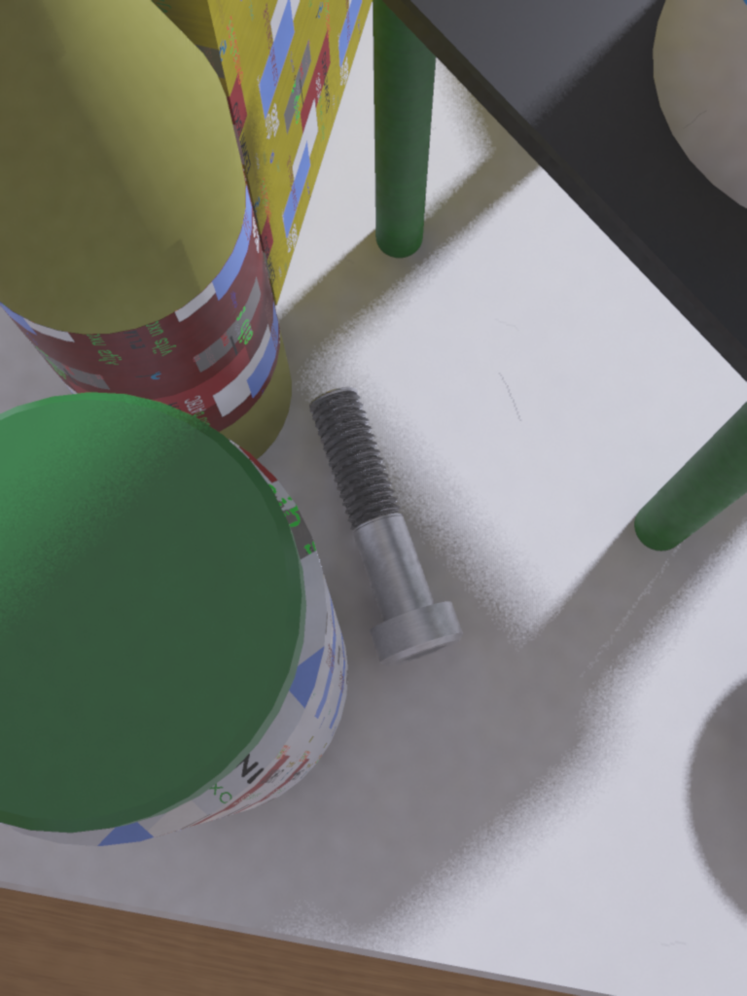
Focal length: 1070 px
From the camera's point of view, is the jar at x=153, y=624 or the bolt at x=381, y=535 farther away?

the bolt

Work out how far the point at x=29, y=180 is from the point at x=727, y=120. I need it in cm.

about 12.3 centimeters

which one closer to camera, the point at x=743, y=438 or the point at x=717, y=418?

the point at x=743, y=438

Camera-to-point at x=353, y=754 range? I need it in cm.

about 30.6 centimeters

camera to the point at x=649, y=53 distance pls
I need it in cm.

about 21.7 centimeters

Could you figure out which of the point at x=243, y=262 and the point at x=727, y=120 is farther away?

the point at x=243, y=262

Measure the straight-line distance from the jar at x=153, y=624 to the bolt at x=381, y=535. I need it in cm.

about 13.7 centimeters

